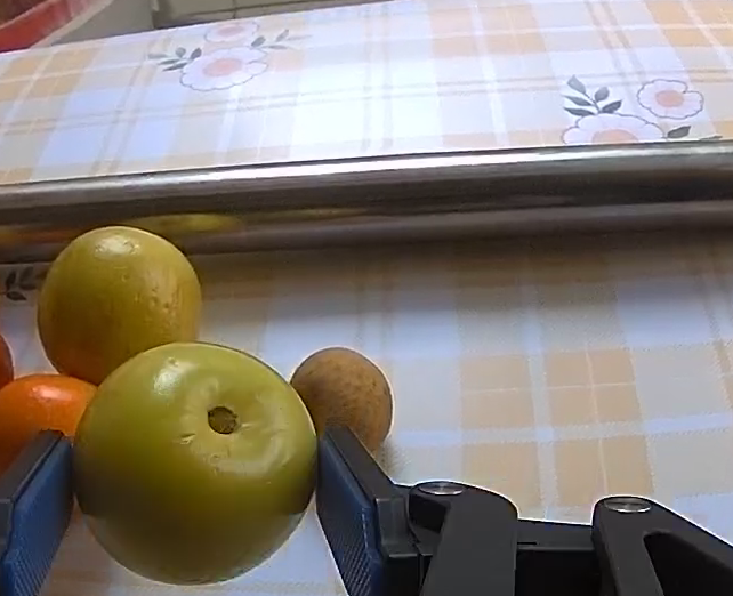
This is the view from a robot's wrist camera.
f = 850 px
### Roughly how far is the surface at <363, 524> from the surface at <154, 283> in the actual scene? No need to be exact.
About 0.13 m, straight-line.

### Roughly how far is the surface at <268, 431> from the surface at <585, 315> in the actual scene? No need to be exact.
About 0.14 m, straight-line.

### Roughly how far is the surface at <209, 349> from the surface at <7, 425> in the actual scene? No need to be exact.
About 0.09 m, straight-line.

### Which one is more in the foreground, the surface at <209, 349> or the surface at <585, 315>?
Pretty sure it's the surface at <209, 349>.

### Check if the surface at <268, 431> is closer to camera than the surface at <363, 524>. Yes or no?
No

### Find the distance between the surface at <626, 404> and the camera. No need to be exact.
The surface at <626, 404> sits about 0.22 m away.

### what depth is the surface at <154, 283> at
No need to be exact.
Roughly 0.22 m from the viewpoint.

